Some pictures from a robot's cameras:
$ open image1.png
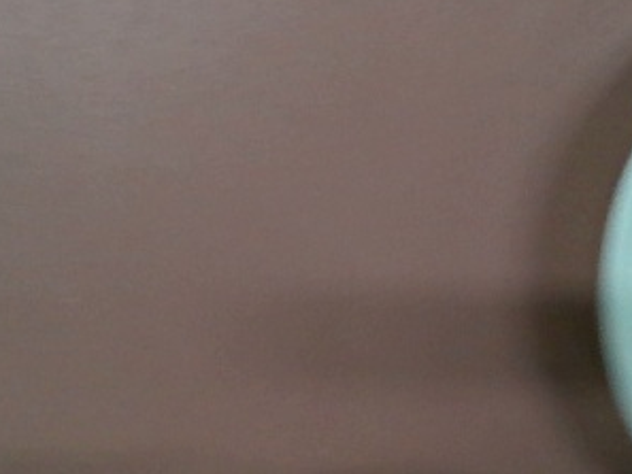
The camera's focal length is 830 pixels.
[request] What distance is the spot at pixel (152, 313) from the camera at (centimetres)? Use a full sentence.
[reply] The z-distance from the camera to the spot at pixel (152, 313) is 27.8 centimetres.
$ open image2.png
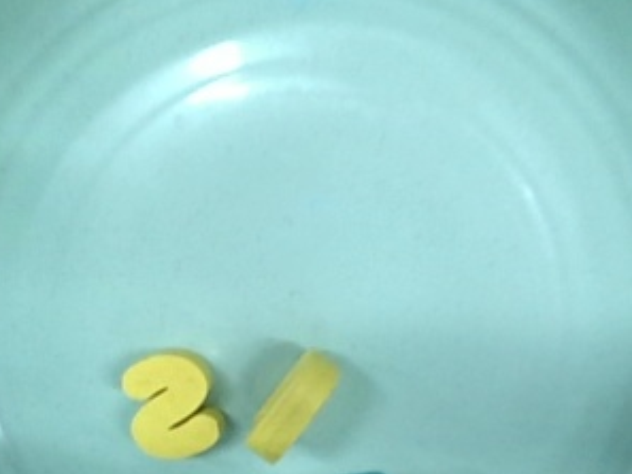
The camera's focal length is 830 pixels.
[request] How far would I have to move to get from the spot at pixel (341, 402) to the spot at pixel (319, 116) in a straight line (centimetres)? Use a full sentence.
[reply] A string stretched from the spot at pixel (341, 402) to the spot at pixel (319, 116) would measure 6.7 centimetres.
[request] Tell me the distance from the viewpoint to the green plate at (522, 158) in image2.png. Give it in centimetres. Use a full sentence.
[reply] The depth at the green plate at (522, 158) in image2.png is 18.6 centimetres.
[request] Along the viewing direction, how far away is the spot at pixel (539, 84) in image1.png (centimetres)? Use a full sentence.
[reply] The spot at pixel (539, 84) in image1.png appears at a camera distance of 26.7 centimetres.
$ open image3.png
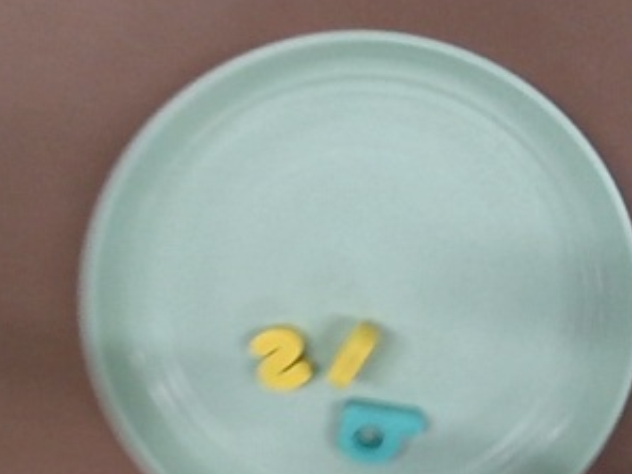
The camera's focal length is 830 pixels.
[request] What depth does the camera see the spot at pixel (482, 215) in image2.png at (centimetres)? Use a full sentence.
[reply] The estimated depth of the spot at pixel (482, 215) in image2.png from the camera is 18.8 centimetres.
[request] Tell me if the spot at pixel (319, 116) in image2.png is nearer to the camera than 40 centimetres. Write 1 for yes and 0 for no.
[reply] 1
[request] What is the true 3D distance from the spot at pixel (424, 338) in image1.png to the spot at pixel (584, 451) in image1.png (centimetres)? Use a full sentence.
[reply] A string stretched from the spot at pixel (424, 338) in image1.png to the spot at pixel (584, 451) in image1.png would measure 7.0 centimetres.
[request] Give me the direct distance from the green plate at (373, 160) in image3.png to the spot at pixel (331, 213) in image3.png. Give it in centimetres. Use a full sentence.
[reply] The real-world distance between the green plate at (373, 160) in image3.png and the spot at pixel (331, 213) in image3.png is approximately 2.5 centimetres.
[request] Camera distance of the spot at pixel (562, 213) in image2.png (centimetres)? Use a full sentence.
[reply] As far as I can tell, the spot at pixel (562, 213) in image2.png is 18.6 centimetres from the camera.
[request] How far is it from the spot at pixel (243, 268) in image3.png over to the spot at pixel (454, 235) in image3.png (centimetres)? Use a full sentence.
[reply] From the spot at pixel (243, 268) in image3.png to the spot at pixel (454, 235) in image3.png it is 8.0 centimetres.
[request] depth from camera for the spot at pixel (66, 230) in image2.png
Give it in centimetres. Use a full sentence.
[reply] Along the camera's viewing axis, the spot at pixel (66, 230) in image2.png is 18.9 centimetres out.
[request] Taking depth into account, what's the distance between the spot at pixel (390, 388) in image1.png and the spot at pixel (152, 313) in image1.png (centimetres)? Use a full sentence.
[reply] The distance from the spot at pixel (390, 388) in image1.png to the spot at pixel (152, 313) in image1.png is 8.4 centimetres.
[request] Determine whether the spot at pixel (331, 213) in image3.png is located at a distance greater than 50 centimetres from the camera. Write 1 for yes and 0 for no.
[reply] 0
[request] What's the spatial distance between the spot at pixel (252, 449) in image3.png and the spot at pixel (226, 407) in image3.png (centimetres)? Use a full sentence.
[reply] As the crow flies, the spot at pixel (252, 449) in image3.png to the spot at pixel (226, 407) in image3.png is 2.0 centimetres.
